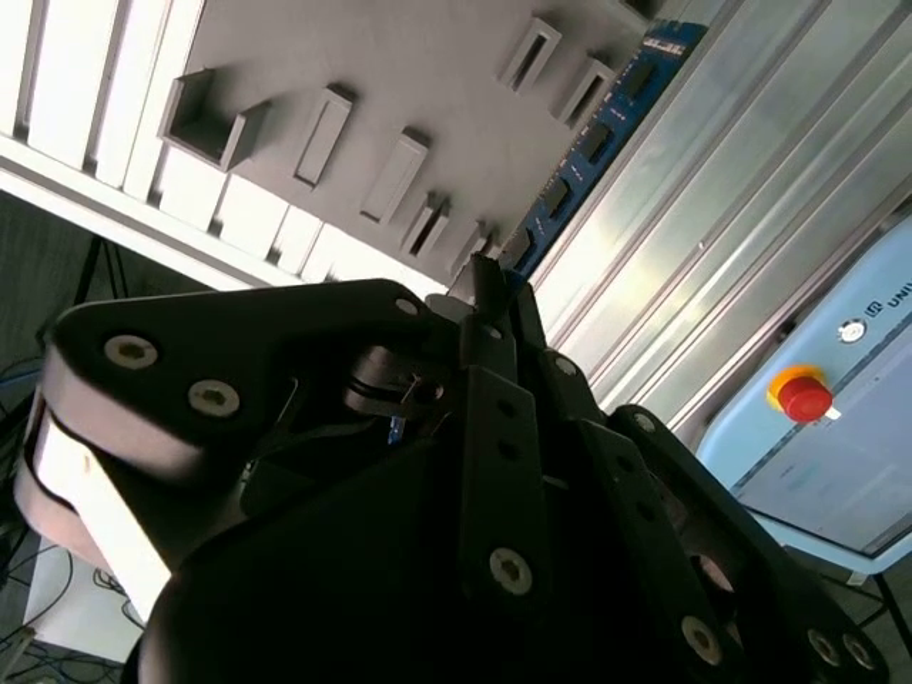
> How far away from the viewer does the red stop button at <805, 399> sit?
Looks like 0.352 metres.
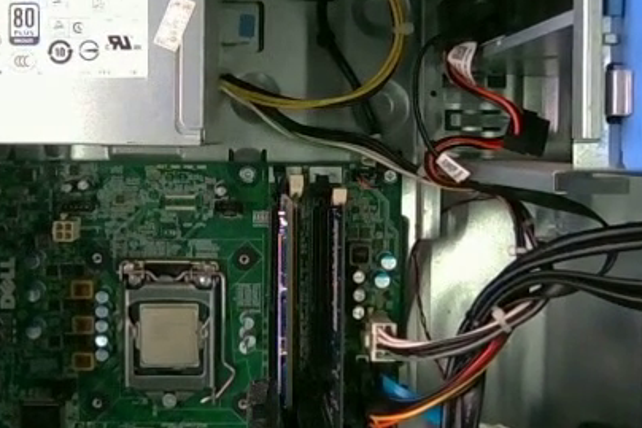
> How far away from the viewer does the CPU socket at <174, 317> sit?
Looks like 0.316 metres.
